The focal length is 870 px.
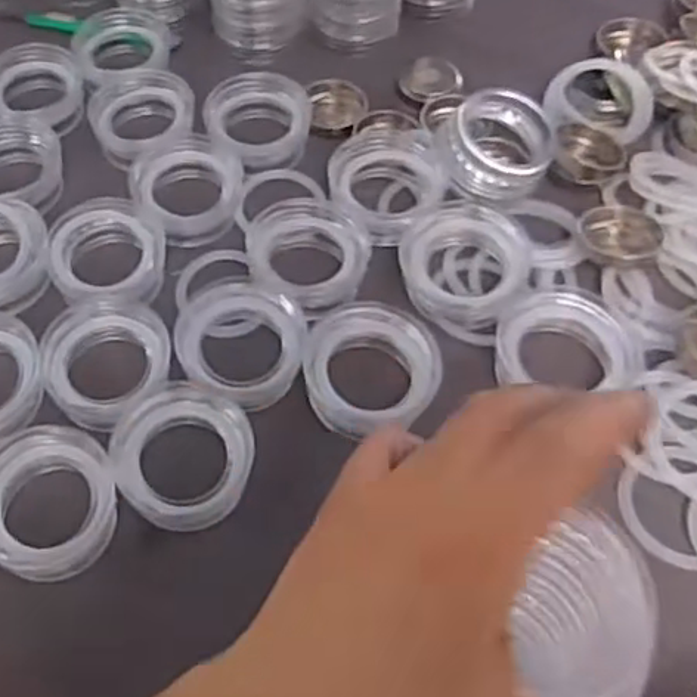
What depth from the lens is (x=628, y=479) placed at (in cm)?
46.6

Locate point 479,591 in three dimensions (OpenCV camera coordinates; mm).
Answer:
(30, 58, 231)

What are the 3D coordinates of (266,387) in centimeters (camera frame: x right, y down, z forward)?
(-4.4, 1.9, 46.6)

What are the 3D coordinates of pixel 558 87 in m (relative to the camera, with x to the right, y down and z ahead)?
(0.134, -0.170, 0.571)

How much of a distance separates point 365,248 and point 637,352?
0.505 ft

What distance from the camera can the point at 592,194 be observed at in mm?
561

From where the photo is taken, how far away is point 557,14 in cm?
65.6

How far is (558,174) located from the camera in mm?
555

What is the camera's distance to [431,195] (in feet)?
1.72

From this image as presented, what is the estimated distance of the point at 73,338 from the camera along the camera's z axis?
461 millimetres

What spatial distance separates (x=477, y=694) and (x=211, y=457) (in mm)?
243

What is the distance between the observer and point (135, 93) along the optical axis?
1.807ft

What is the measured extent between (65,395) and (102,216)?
121mm

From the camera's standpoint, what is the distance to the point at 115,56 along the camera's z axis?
1.950 ft

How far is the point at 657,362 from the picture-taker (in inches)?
19.73
